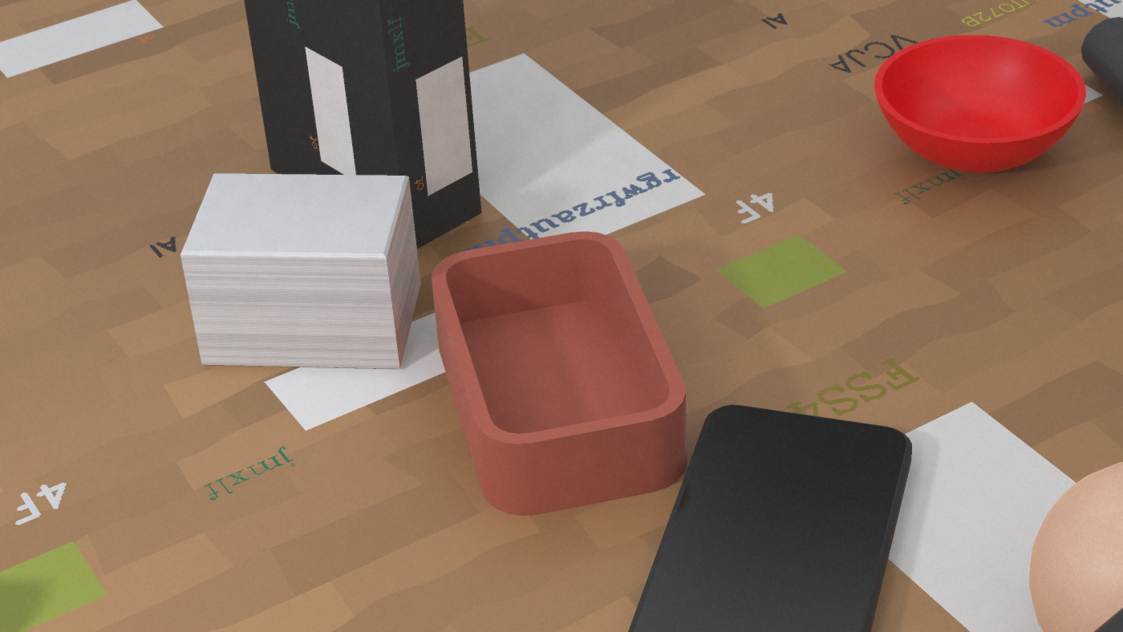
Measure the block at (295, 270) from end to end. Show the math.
Physical span ≈ 8.6 cm
Endpoints: (183, 269), (418, 272)
Apparent span = √((418 − 183)² + (272 − 269)²) = 235 px
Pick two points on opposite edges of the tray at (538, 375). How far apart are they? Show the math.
Physical span ≈ 7.3 cm
Endpoints: (452, 392), (668, 350)
Apparent span = √((668 − 452)² + (392 − 350)²) = 220 px
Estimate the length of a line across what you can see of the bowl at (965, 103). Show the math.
Physical span ≈ 7.6 cm
Endpoints: (879, 103), (1083, 103)
Apparent span = 1083 − 879 = 204 px
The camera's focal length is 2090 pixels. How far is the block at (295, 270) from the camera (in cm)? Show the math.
Distance = focal length × physical span / apparent span = 2090 × 8.6 / 235 = 76.5 cm
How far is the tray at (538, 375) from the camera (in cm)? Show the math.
Distance = focal length × physical span / apparent span = 2090 × 7.3 / 220 = 69.3 cm
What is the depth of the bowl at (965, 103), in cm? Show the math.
Distance = focal length × physical span / apparent span = 2090 × 7.6 / 204 = 77.9 cm
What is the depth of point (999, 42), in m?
0.83
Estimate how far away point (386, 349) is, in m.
0.72
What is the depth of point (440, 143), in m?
0.77
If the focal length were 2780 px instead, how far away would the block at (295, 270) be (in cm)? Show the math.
Distance = focal length × physical span / apparent span = 2780 × 8.6 / 235 = 101.7 cm
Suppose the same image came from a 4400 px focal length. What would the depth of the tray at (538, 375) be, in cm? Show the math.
Distance = focal length × physical span / apparent span = 4400 × 7.3 / 220 = 146.0 cm
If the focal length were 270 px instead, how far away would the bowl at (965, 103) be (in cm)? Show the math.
Distance = focal length × physical span / apparent span = 270 × 7.6 / 204 = 10.1 cm
